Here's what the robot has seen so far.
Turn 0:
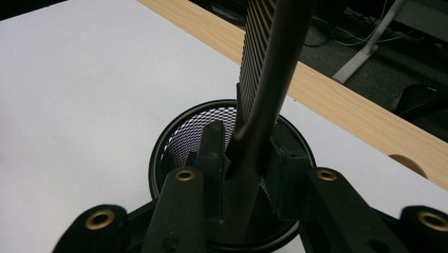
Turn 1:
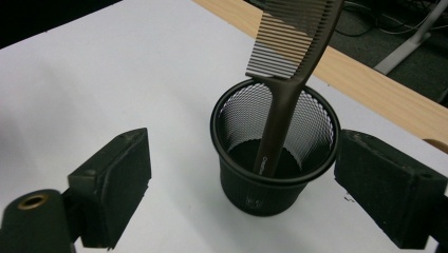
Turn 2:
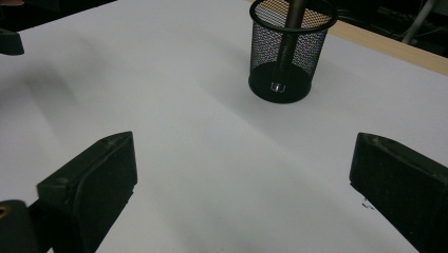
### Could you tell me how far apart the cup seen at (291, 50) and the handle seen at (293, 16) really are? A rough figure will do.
approx. 39 mm

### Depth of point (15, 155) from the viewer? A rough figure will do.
approx. 251 mm

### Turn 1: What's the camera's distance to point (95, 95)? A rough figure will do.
approx. 311 mm

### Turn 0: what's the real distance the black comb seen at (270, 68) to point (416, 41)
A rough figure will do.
approx. 1927 mm

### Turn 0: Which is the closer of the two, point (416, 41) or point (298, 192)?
point (298, 192)

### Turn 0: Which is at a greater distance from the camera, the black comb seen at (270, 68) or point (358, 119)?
point (358, 119)

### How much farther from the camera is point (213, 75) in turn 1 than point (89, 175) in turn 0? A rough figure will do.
111 mm

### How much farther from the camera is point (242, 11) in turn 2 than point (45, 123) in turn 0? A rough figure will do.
207 mm

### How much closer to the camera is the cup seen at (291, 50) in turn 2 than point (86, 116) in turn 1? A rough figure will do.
63 mm

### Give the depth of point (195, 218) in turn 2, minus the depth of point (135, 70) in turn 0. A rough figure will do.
-98 mm

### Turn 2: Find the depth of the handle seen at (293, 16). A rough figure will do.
approx. 237 mm

